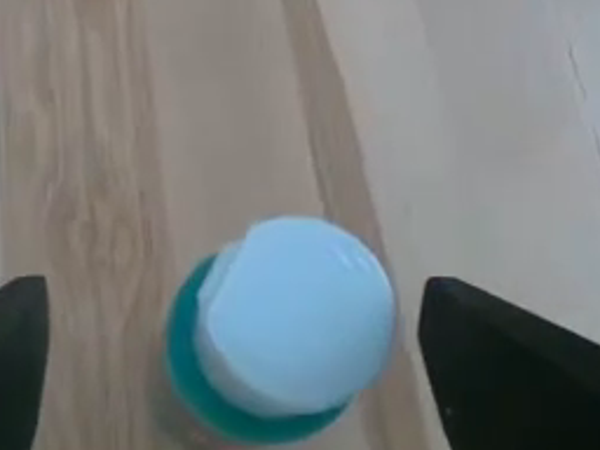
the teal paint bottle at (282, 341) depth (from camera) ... 0.104 metres
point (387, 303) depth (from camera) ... 0.112 metres
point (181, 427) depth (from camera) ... 0.193 metres
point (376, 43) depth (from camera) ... 0.243 metres
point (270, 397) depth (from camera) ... 0.104 metres
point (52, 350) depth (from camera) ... 0.191 metres
